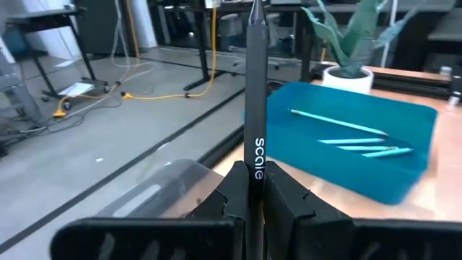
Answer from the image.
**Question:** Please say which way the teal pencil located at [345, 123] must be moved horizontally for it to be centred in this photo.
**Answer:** Left

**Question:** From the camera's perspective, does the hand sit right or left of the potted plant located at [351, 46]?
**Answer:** Left

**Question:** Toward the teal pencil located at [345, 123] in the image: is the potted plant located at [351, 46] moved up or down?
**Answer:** Down

